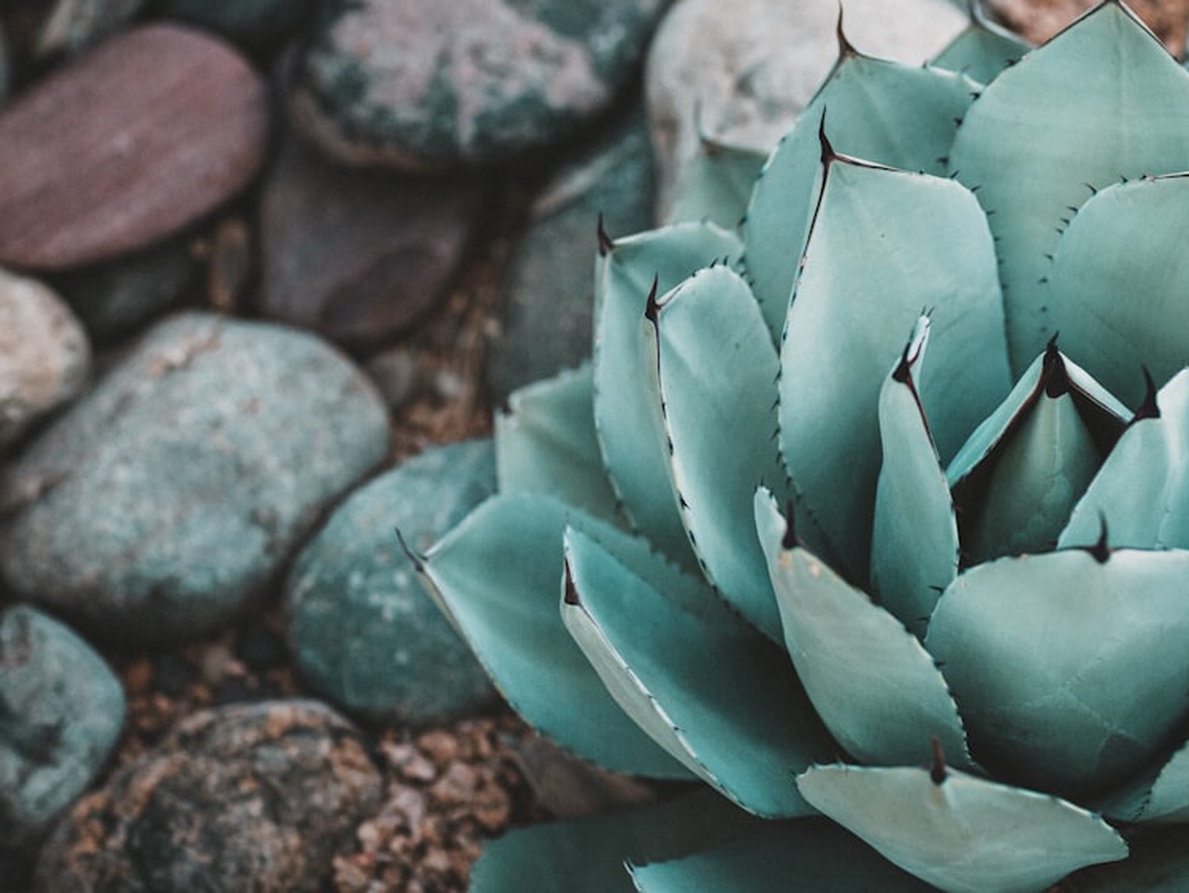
Estimate how far from the lens the blue-green leaf at 871,332 is.
48.3 cm
In this picture, how far from the camera is the pebble at 485,42?
72.8 cm
So which is further, pixel 1123,346 or pixel 619,18?
pixel 619,18
need distance the pebble at 485,42 to pixel 1123,346
30.9 cm
Is pixel 230,75 at less than 30 cm from the camera?
no
camera to pixel 1140,625 distance pls
42.8 cm
